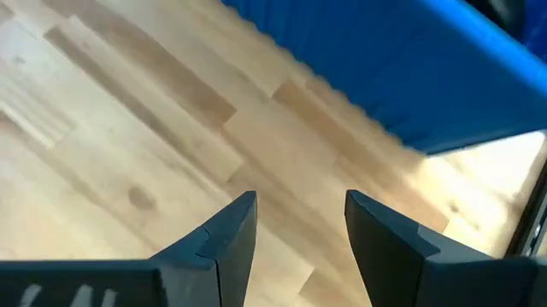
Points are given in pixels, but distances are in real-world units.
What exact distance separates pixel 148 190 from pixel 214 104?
12.9 cm

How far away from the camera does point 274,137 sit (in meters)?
0.353

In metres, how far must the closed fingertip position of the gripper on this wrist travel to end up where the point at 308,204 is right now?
0.235

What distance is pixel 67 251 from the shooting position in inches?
11.04

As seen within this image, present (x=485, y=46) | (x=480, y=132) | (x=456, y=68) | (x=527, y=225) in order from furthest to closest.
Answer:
1. (x=527, y=225)
2. (x=480, y=132)
3. (x=456, y=68)
4. (x=485, y=46)

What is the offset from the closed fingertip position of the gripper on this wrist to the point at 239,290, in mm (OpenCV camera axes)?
(-22, 22, -28)

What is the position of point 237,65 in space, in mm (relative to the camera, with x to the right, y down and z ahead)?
(-55, -120, 369)

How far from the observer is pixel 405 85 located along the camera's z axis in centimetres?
28.2

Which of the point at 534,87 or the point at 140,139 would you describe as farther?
the point at 140,139

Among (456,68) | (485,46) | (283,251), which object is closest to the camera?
(485,46)

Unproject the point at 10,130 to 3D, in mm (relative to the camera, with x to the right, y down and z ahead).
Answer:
(-293, -27, 300)

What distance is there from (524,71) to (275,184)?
246mm

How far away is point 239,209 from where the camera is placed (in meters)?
0.087

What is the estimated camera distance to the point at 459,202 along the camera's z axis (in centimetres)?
37.7

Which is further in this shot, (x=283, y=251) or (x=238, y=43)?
(x=238, y=43)

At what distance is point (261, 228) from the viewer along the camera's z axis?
32.2cm

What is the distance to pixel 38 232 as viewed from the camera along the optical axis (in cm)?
28.0

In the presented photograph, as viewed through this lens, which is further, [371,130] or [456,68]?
[371,130]

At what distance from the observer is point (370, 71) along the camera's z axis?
0.987 feet

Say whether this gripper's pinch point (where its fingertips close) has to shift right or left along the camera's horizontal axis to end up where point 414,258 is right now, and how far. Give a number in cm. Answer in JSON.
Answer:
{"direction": "right", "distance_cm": 2.0}

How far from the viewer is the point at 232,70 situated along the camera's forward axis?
1.200 feet

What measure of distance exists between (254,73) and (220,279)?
338mm

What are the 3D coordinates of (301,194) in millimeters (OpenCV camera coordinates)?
(28, 48, 341)

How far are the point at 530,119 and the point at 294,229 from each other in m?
0.240

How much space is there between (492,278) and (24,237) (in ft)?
1.242

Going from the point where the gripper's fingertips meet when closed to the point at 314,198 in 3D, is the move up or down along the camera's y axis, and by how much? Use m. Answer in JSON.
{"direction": "down", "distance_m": 0.035}

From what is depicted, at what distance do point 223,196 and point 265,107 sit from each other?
127 millimetres
